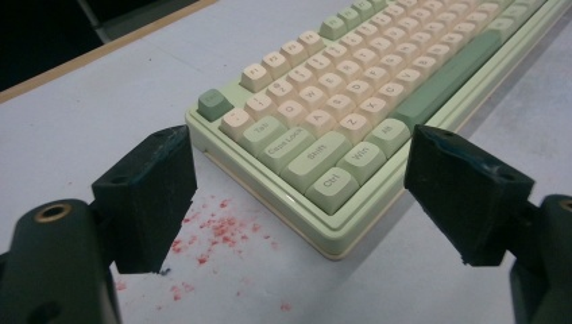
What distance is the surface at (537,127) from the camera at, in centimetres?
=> 18.2 centimetres
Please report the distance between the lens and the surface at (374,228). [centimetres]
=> 15.5 centimetres
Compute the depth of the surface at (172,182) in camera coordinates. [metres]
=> 0.088 metres
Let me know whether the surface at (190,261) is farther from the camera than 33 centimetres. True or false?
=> False
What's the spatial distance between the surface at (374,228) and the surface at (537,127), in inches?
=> 5.0 inches
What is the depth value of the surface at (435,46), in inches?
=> 8.2 inches
